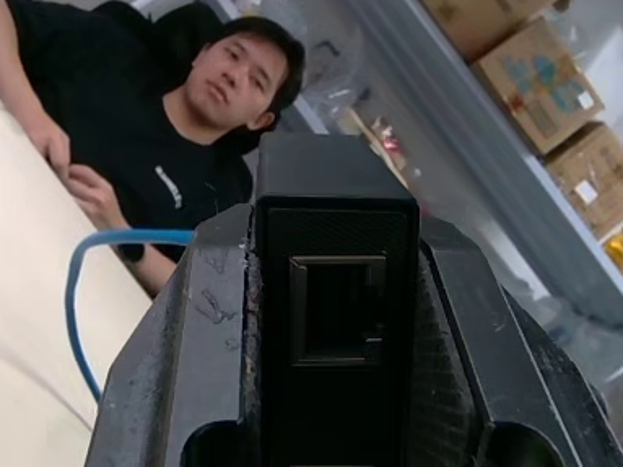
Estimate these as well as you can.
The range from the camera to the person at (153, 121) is 1.105 m.
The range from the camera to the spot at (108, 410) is 0.064 m.
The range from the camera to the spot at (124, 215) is 1.017 m.
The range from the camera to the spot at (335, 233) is 0.077 m.
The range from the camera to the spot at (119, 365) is 0.068 m.
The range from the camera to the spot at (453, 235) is 0.086 m.
